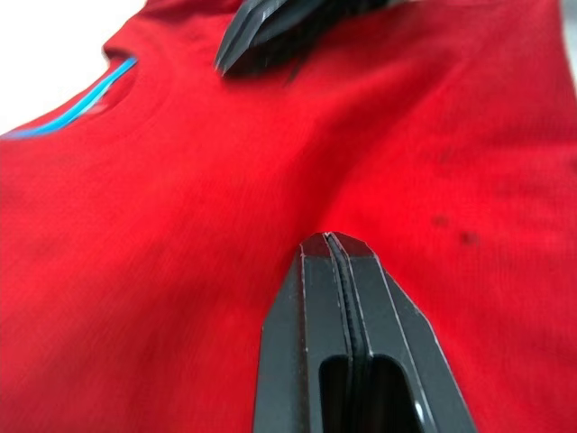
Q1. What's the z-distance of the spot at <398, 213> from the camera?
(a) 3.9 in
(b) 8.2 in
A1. a

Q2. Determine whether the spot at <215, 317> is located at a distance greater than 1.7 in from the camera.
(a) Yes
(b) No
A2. a

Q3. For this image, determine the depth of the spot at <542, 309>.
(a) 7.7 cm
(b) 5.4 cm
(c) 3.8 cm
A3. a

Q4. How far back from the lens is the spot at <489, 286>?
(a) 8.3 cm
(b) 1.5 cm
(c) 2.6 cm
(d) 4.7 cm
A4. a

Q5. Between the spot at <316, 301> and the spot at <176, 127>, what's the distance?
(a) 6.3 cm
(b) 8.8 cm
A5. b

